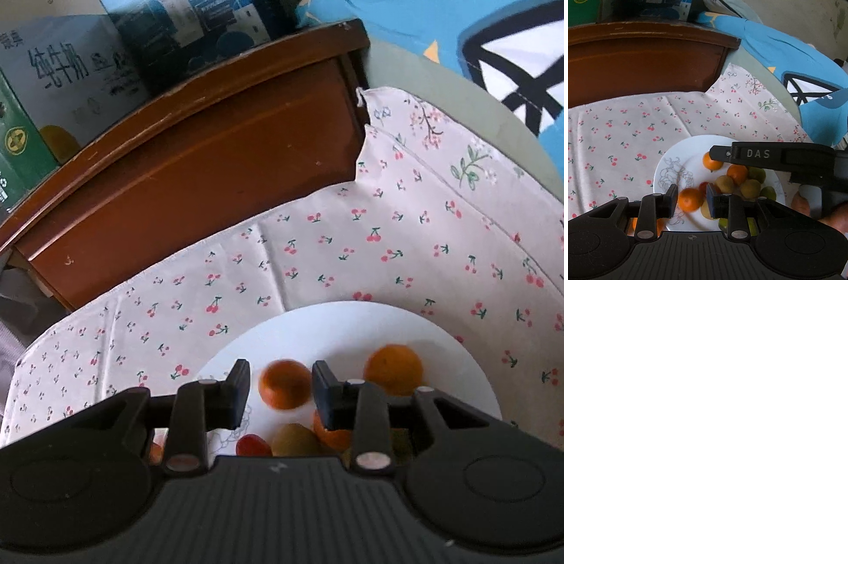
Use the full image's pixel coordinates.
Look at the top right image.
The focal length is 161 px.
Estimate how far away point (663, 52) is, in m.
0.276
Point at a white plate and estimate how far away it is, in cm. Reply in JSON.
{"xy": [671, 159], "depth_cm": 23.2}
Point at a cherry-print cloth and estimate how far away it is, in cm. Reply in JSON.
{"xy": [606, 140], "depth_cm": 23.5}
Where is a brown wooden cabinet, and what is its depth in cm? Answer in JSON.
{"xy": [624, 64], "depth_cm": 25.8}
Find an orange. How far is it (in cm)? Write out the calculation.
Pixel: (689, 199)
Endpoints: (691, 187), (691, 212)
Size in pixels = 212 - 187 = 25 px
Real size ≈ 3.0 cm
Depth = focal length * real size / size in pixels = 161 * 3.0 / 25 = 19.3 cm
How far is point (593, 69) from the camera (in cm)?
23.0
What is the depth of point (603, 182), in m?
0.190
